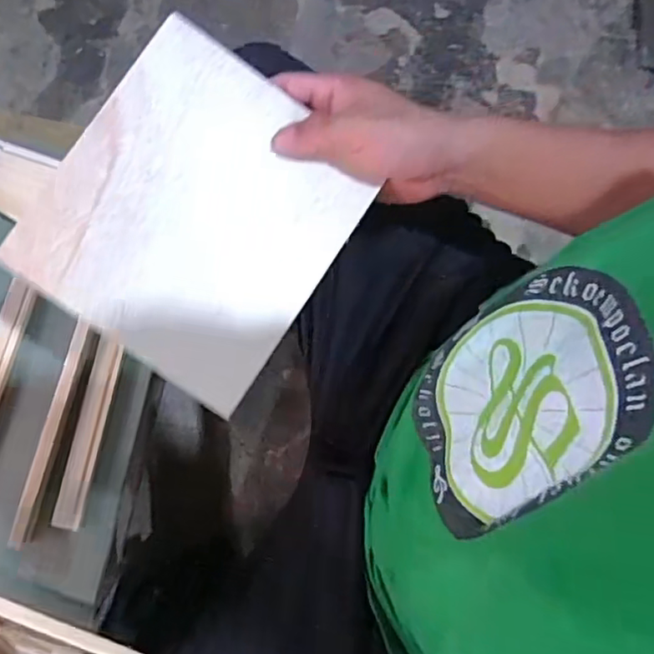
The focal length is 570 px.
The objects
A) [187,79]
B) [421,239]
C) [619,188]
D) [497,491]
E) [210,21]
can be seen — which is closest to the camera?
[497,491]

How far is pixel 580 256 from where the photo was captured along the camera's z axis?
0.332 meters

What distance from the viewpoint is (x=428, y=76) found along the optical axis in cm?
117.1

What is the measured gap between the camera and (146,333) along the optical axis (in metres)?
0.375

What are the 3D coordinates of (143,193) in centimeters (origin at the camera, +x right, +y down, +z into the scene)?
(-12.8, -9.3, 37.1)

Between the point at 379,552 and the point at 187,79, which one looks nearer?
the point at 187,79

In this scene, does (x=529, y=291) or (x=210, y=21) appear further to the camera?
(x=210, y=21)

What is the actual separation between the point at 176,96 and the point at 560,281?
0.860 ft

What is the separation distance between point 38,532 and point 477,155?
46.5 cm

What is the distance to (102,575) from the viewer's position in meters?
0.485

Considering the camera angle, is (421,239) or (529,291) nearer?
(529,291)

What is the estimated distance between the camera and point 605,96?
48.54 inches

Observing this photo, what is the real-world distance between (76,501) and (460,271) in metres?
0.396

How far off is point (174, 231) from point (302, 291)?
0.099 meters

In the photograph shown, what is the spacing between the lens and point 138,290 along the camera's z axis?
37.1 cm

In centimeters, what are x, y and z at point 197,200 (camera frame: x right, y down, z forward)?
(-9.4, -9.0, 38.8)

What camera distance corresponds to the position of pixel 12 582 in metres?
0.464

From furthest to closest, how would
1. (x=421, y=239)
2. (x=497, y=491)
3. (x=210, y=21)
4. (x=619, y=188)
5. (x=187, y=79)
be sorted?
(x=210, y=21), (x=421, y=239), (x=619, y=188), (x=187, y=79), (x=497, y=491)

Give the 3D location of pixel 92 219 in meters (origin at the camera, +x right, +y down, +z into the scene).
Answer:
(-0.160, -0.073, 0.359)

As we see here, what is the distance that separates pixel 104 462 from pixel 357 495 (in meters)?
0.230

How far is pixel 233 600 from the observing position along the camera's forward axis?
0.507 meters

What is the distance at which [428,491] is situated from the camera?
1.301 feet

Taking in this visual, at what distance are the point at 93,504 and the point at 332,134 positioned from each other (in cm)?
37.6
